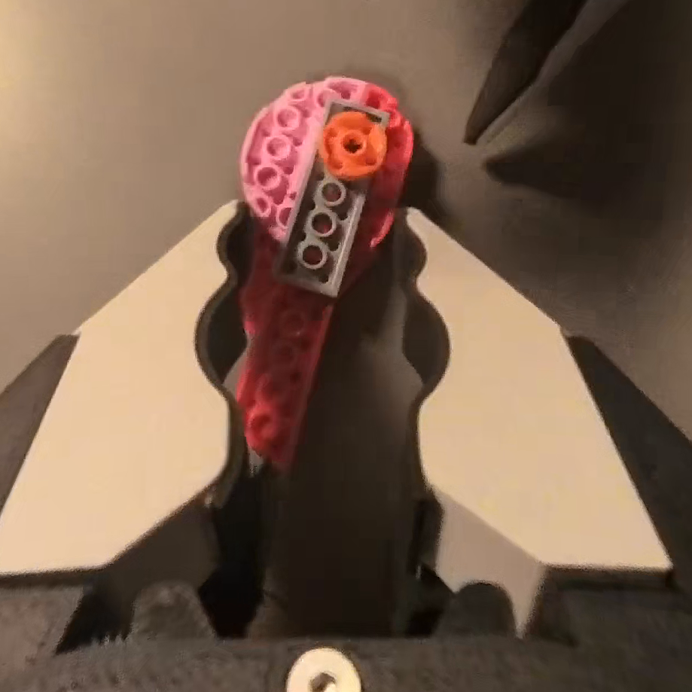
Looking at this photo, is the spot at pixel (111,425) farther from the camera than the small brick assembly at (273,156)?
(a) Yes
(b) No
(b) No

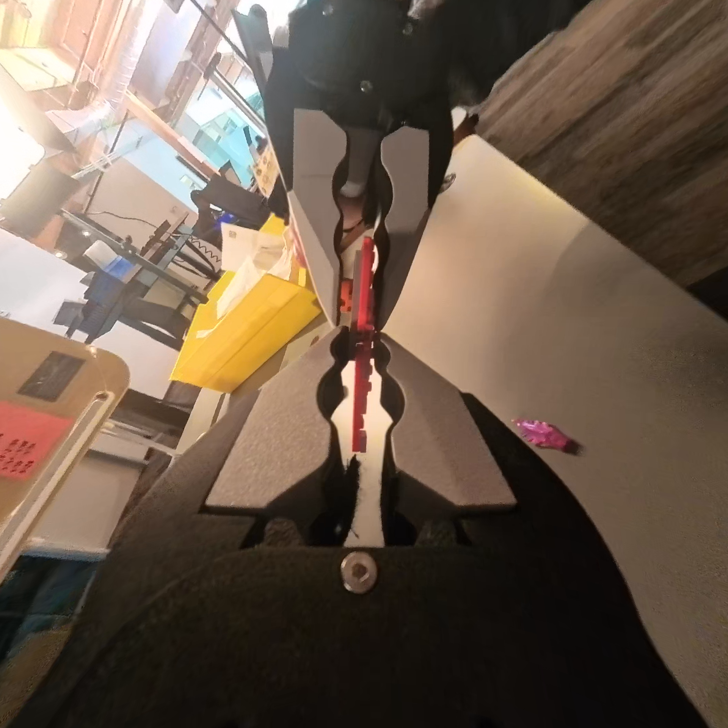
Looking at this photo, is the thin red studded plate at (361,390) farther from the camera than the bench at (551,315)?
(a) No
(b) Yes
(a) No

